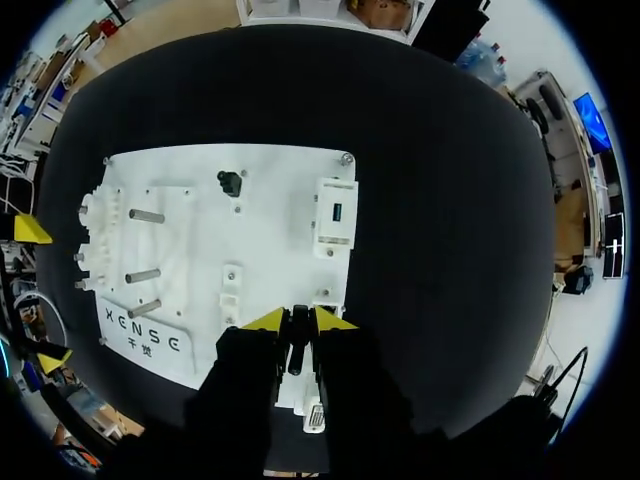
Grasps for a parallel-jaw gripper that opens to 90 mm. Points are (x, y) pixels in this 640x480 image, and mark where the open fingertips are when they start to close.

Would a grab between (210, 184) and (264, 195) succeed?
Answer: Yes

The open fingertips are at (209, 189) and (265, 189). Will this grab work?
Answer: Yes

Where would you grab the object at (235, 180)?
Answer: [[218, 188], [254, 190]]

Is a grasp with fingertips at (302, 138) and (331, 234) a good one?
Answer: No

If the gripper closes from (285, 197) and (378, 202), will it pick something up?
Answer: Yes

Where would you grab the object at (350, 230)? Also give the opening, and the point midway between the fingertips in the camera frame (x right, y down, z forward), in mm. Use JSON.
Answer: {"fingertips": [[298, 210], [364, 219]], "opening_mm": 53, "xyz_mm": [18, -15, 165]}

